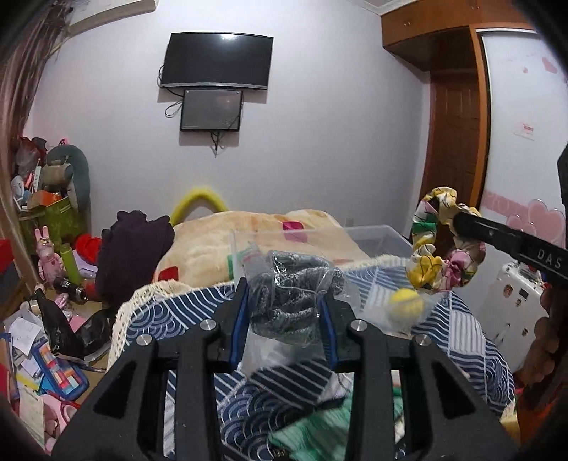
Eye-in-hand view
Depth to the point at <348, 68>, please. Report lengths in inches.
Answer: roughly 54.9 in
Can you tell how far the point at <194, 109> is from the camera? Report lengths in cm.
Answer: roughly 115.6 cm
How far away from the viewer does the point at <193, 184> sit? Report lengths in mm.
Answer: roughly 1411 mm
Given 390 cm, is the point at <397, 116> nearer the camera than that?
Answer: yes
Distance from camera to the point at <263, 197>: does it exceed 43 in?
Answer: yes
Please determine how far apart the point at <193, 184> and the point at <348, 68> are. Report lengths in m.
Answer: roughly 1.556 m
